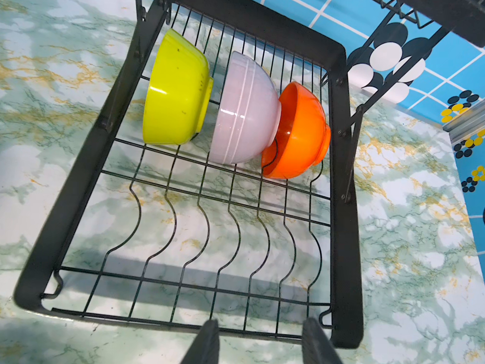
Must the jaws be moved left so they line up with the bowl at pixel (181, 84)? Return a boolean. True
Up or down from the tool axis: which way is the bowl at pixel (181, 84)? Up
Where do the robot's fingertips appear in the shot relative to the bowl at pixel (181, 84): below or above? Below
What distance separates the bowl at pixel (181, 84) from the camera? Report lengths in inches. Around 9.5 inches
